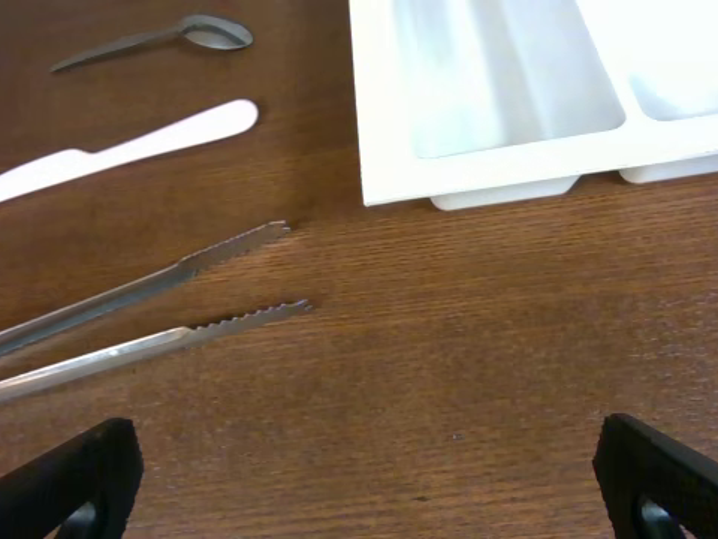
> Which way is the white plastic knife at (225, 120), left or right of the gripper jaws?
left
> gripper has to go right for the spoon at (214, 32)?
nope
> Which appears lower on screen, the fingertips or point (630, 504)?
point (630, 504)
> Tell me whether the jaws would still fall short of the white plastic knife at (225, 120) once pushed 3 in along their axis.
yep
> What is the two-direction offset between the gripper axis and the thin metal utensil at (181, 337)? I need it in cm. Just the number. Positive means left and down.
+7.9, +4.2
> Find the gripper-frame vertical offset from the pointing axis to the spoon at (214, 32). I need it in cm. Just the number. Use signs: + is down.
-7.3
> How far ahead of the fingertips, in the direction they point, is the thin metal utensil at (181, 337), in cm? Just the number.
9.9
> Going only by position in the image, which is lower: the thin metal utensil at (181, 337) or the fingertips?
the fingertips
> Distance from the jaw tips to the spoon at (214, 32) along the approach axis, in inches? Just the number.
9.9
